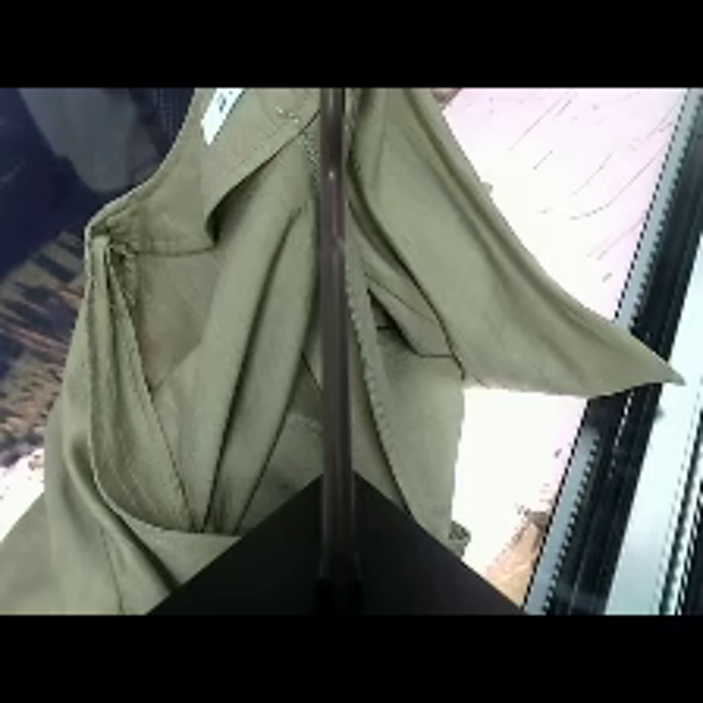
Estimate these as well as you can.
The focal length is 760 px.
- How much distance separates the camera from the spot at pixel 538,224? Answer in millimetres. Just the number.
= 576
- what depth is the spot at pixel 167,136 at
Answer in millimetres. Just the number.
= 575
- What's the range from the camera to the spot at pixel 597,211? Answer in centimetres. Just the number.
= 59.2
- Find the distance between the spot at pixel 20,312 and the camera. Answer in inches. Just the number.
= 18.5
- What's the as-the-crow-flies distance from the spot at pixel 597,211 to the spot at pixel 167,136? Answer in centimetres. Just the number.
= 33.9
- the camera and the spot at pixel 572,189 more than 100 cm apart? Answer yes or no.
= no
